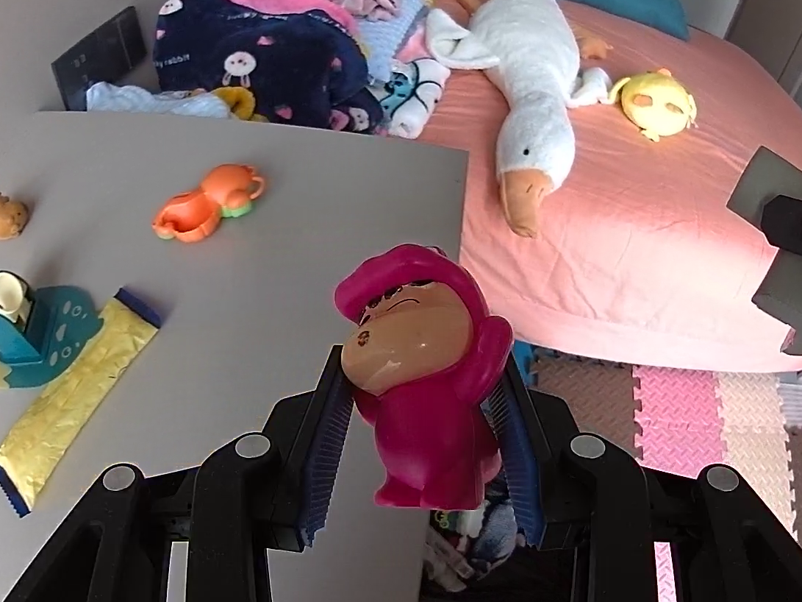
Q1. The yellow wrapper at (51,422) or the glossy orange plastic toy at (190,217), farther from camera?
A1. the glossy orange plastic toy

